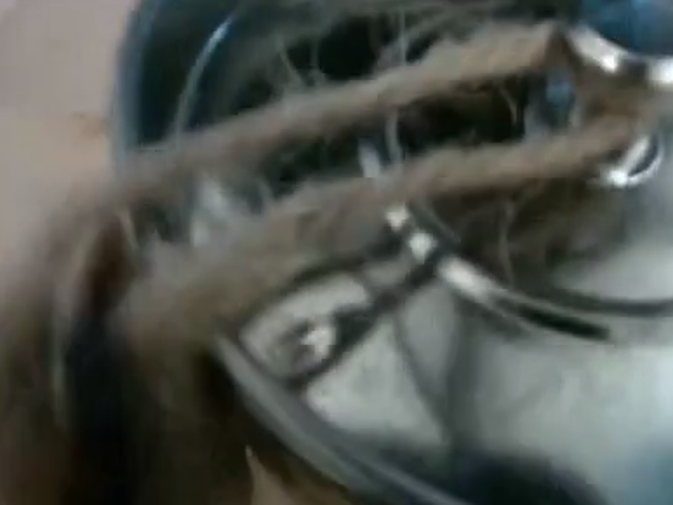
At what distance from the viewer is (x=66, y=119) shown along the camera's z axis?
0.17 metres

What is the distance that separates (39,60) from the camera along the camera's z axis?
7.32 inches

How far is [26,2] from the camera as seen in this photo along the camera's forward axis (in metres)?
0.20

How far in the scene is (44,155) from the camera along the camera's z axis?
0.16m

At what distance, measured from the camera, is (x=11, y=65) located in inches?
7.29

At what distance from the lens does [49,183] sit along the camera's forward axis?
0.518 feet

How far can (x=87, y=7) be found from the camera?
201mm

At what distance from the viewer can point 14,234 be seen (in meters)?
0.15

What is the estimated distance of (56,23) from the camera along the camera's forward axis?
0.20 metres
